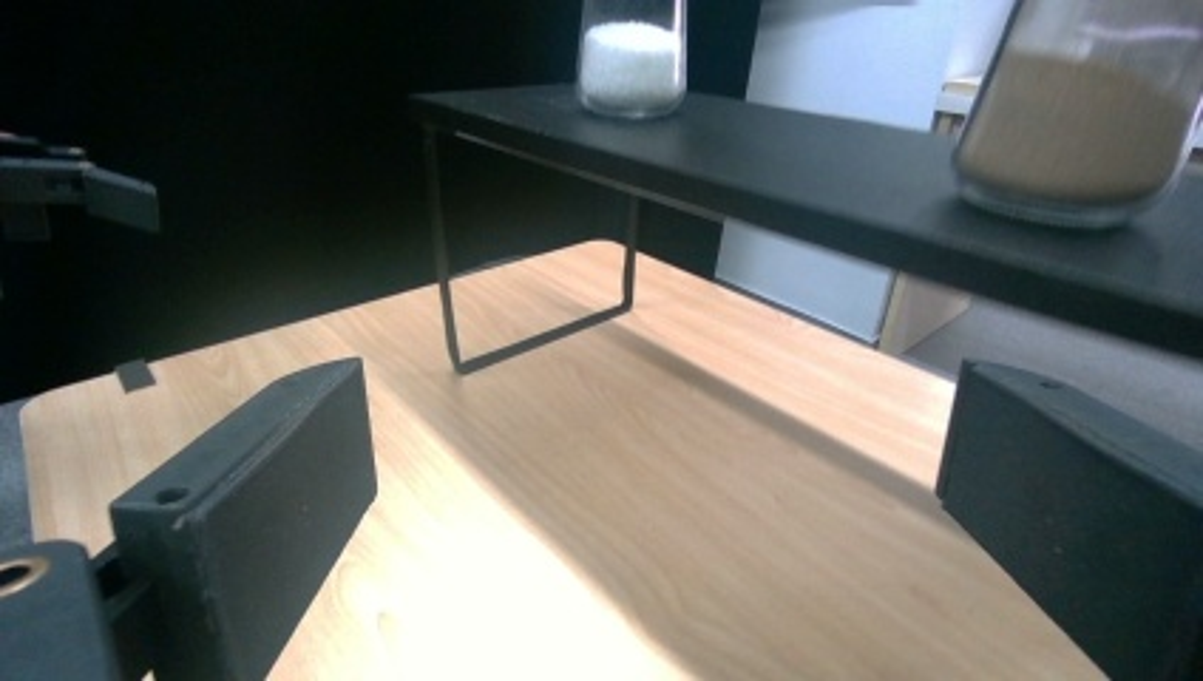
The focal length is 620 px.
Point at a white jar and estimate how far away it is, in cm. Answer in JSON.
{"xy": [634, 58], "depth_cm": 38.4}
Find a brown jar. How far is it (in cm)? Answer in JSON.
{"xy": [1088, 120], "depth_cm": 21.4}
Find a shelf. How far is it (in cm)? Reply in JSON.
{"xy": [855, 171], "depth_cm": 29.2}
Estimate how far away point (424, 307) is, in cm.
68.6
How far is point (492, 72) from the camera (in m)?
1.130
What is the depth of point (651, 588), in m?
0.368
